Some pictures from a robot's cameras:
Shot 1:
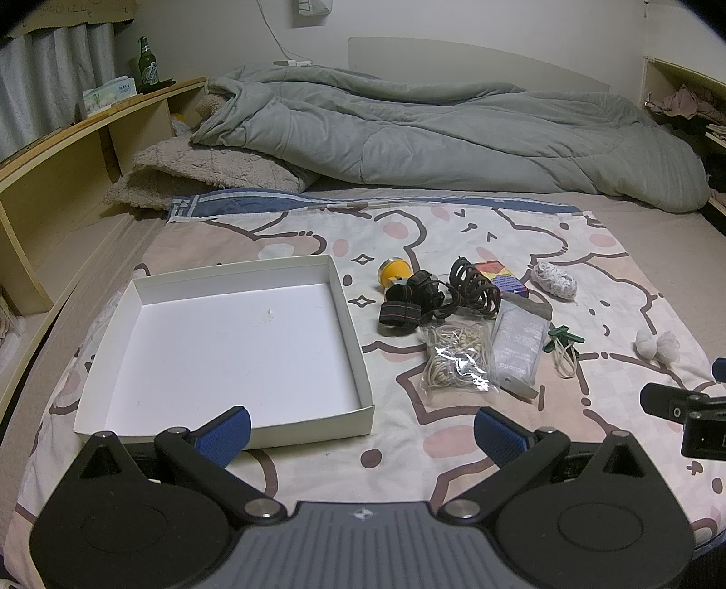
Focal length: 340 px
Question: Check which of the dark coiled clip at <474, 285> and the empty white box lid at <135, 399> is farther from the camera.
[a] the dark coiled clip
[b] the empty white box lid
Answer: [a] the dark coiled clip

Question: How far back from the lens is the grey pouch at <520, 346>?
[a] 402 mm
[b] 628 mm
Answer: [a] 402 mm

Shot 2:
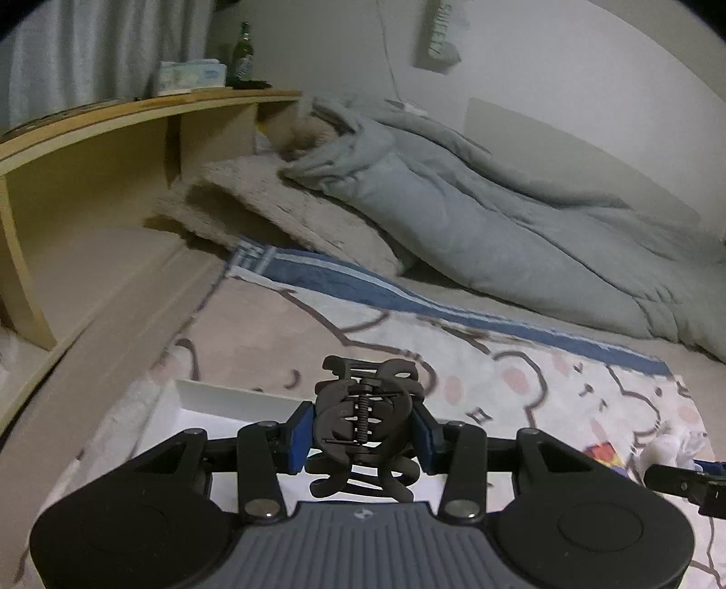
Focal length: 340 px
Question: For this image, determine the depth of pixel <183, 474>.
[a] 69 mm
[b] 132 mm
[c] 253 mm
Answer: [a] 69 mm

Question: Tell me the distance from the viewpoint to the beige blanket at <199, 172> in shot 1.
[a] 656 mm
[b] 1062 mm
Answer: [a] 656 mm

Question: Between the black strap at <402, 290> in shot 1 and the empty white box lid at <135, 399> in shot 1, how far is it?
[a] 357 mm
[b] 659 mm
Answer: [a] 357 mm

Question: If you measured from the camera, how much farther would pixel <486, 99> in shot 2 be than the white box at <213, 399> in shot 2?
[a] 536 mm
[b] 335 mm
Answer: [a] 536 mm

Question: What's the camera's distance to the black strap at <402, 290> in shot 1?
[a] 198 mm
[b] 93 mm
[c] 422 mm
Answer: [c] 422 mm

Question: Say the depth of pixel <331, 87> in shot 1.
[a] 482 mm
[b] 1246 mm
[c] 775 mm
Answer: [c] 775 mm

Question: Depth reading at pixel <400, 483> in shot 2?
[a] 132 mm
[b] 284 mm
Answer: [a] 132 mm

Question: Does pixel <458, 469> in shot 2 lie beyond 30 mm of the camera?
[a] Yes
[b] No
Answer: [a] Yes

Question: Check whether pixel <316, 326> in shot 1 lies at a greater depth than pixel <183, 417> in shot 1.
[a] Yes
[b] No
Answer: [a] Yes

